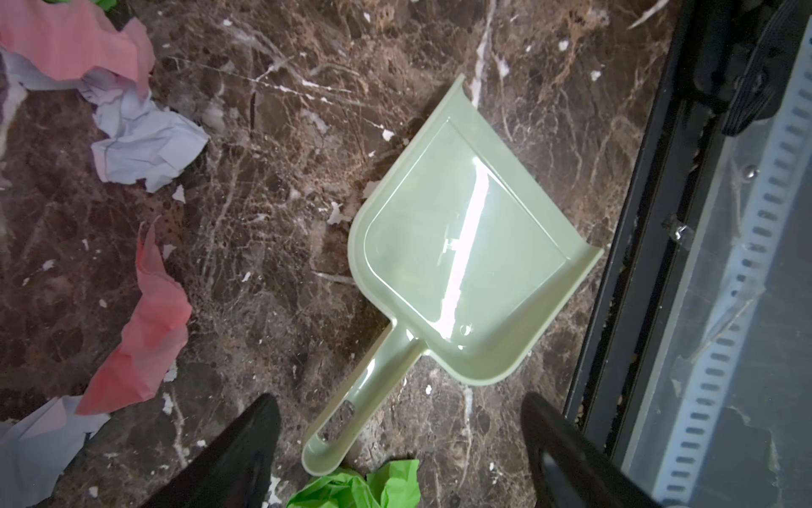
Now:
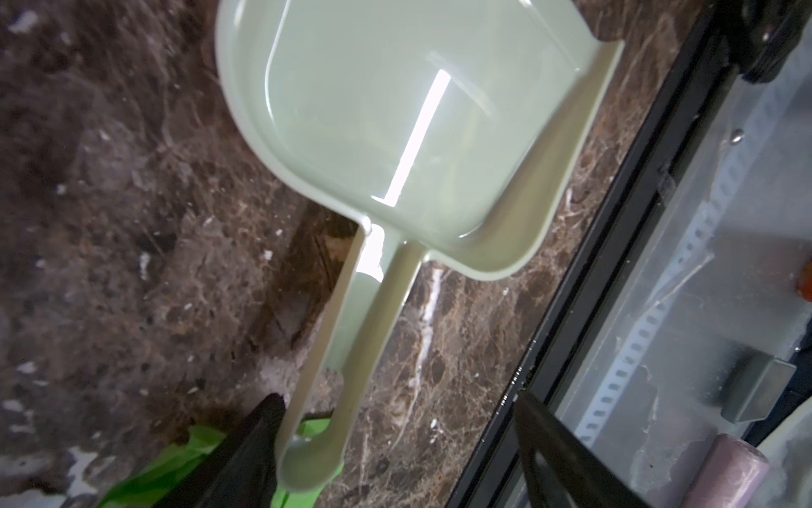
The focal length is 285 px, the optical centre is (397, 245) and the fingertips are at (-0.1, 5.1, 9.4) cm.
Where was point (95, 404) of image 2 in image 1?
[278, 449]
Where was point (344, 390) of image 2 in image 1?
[412, 438]
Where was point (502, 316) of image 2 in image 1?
[532, 373]
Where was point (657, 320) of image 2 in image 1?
[729, 356]
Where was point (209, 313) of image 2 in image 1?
[326, 393]
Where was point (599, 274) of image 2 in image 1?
[628, 324]
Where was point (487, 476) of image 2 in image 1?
out of view
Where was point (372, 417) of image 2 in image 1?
[438, 460]
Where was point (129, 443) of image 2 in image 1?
[294, 472]
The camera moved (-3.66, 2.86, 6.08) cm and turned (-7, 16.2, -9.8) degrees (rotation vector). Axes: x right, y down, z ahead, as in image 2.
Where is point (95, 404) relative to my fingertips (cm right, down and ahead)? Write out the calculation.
Match in image 1: (278, 449)
Lens distortion: small
With the camera's turn undone = (278, 449) rotated by (7, -16.2, 9.8) degrees = (146, 401)
Disparity in x = 146 - 95 = 51 px
Pixels from centre = 146 - 397 = -251 px
Depth = (focal length * move right - pixels from centre * move ahead) / disparity = (285 * (-3.66) - (-251) * 6.08) / 51 = (-1043.1 - (-1526.08)) / 51 = 482.98 / 51 = 9.5 cm
Right of the camera ~ -10.1 cm
Down from the camera ~ 4.9 cm
Offset = (right, down, depth) - fingertips = (-10.1, 4.9, 9.5) - (-0.1, 5.1, 9.4) = (-10.0, -0.2, 0.1) cm
If I closed now, would that point be between the fingertips? no
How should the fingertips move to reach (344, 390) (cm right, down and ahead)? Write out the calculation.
Match in image 1: (412, 438)
Lens distortion: small
With the camera's turn undone = (412, 438) rotated by (7, -16.2, 9.8) degrees = (303, 390)
Disparity in x = 303 - 344 = -41 px
Pixels from centre = 303 - 397 = -94 px
Depth = (focal length * move right - pixels from centre * move ahead) / disparity = (285 * (-3.66) - (-94) * 6.08) / (-41) = (-1043.1 - (-571.52)) / (-41) = -471.58 / (-41) = 11.5 cm
Right of the camera ~ -2.1 cm
Down from the camera ~ 5.4 cm
Offset = (right, down, depth) - fingertips = (-2.1, 5.4, 11.5) - (-0.1, 5.1, 9.4) = (-2.0, 0.3, 2.1) cm
If I closed now, would that point be between the fingertips? no
